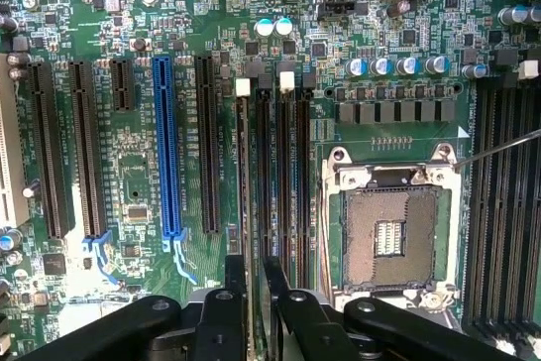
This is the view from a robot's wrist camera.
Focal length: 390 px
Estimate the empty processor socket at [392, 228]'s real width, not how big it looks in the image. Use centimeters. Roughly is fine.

5 centimeters

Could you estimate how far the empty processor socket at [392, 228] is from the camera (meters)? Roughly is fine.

0.21 meters

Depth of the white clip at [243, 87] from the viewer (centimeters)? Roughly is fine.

18 centimeters

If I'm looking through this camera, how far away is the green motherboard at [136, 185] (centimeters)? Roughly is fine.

21 centimeters

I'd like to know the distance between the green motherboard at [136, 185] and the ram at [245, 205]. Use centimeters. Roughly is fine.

6 centimeters

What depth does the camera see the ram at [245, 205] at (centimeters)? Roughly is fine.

21 centimeters

